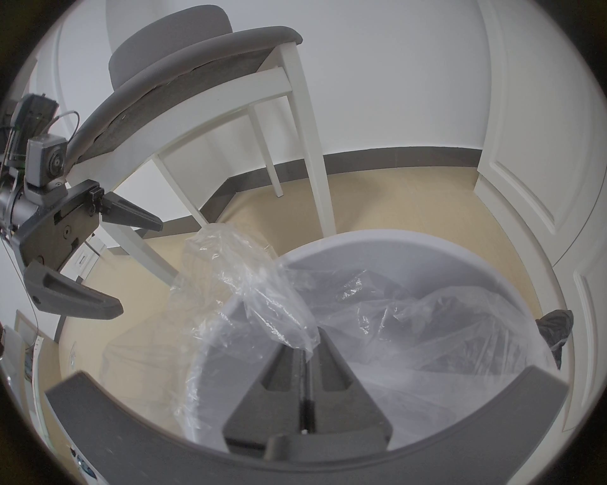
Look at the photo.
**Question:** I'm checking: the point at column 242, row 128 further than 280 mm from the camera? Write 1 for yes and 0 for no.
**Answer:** 1

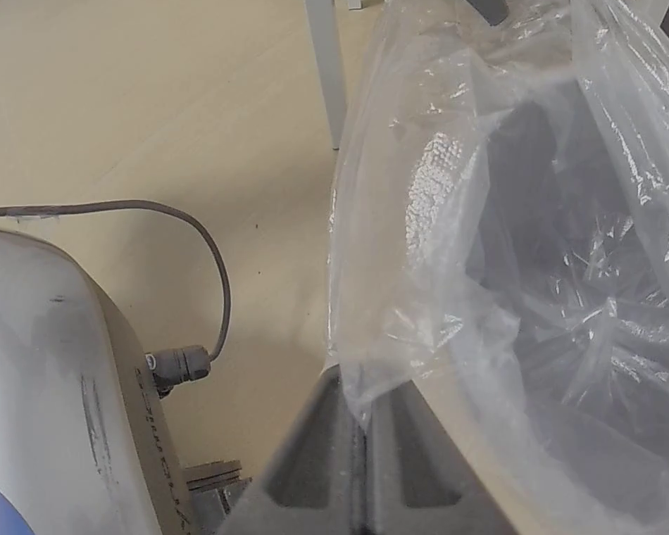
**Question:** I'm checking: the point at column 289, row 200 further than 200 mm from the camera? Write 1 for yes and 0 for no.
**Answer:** 1

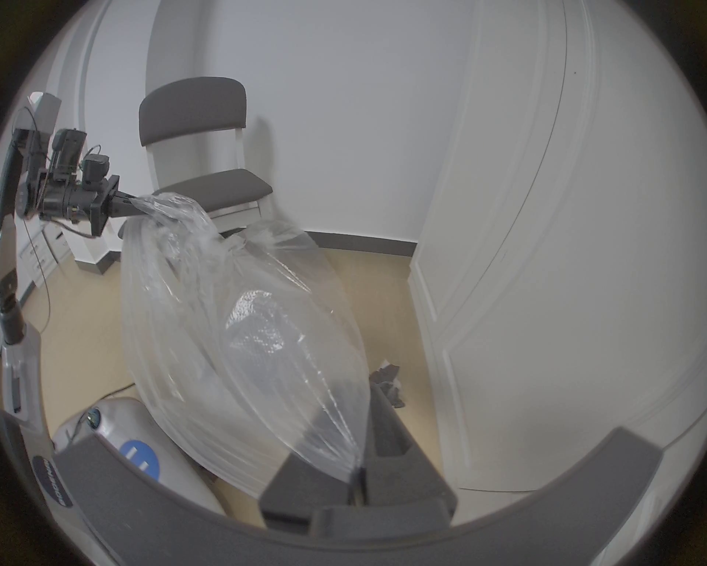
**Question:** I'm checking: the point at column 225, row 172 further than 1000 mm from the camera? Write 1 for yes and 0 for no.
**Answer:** 0

